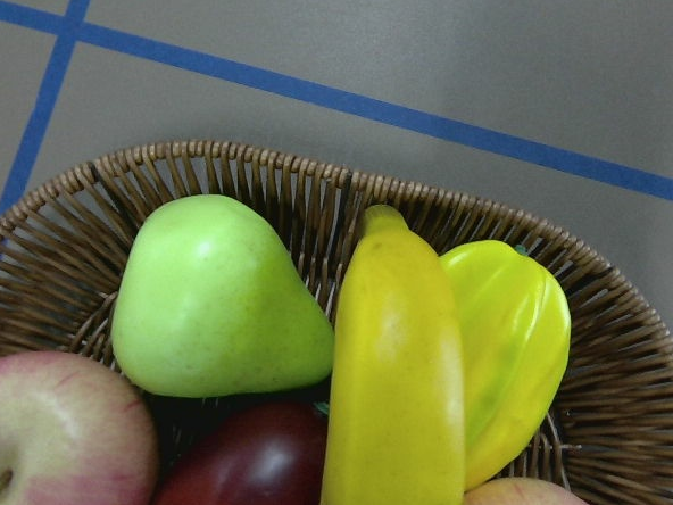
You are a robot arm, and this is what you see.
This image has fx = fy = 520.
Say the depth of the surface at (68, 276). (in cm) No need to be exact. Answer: 23 centimetres
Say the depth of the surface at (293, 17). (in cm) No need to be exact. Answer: 25 centimetres
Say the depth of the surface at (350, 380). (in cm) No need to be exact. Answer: 13 centimetres
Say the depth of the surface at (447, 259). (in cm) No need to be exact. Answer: 18 centimetres
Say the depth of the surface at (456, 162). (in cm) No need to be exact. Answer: 25 centimetres
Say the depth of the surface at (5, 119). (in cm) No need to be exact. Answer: 25 centimetres
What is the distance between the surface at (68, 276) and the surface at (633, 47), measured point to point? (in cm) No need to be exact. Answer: 28 centimetres
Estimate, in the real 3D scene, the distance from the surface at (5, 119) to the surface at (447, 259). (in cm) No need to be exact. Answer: 22 centimetres
